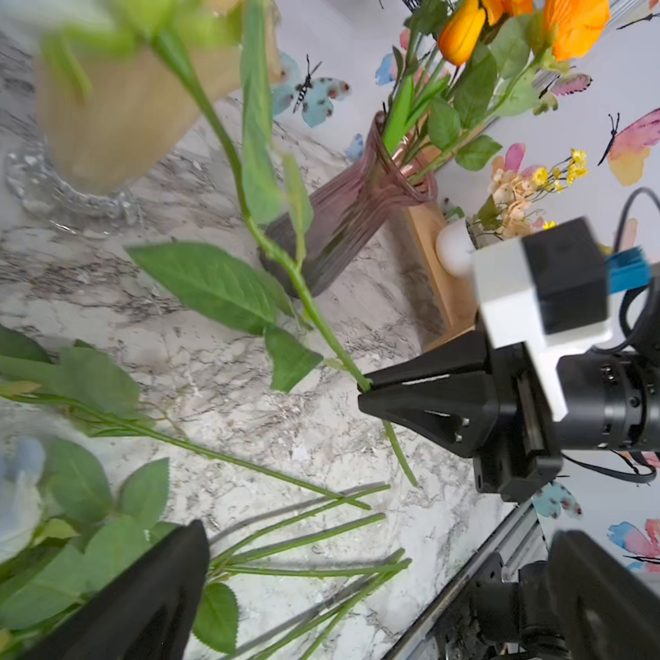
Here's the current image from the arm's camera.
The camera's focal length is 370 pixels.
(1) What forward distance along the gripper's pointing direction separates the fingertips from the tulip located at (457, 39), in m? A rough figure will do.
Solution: 0.35 m
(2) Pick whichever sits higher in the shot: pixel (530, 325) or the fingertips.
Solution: pixel (530, 325)
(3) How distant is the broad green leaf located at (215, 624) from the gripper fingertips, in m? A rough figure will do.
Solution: 0.26 m
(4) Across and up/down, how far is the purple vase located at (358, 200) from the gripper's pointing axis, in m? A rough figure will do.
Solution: left 0.02 m, then up 0.03 m
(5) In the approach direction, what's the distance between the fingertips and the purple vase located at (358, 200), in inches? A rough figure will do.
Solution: 13 in
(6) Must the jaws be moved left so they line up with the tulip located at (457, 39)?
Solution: no
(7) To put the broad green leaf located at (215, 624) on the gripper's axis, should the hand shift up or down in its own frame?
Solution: down
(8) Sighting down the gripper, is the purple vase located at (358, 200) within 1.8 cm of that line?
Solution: no
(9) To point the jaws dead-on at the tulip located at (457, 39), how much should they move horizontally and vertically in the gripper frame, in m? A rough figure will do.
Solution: right 0.07 m, then up 0.16 m
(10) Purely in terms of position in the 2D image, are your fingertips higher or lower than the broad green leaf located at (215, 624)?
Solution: higher
